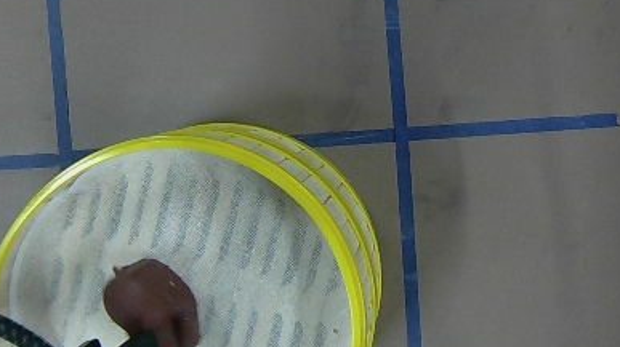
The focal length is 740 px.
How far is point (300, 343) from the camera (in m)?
0.450
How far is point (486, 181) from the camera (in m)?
0.531
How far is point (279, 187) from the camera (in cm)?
44.6
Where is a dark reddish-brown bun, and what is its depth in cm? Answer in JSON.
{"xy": [156, 304], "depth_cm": 41.8}
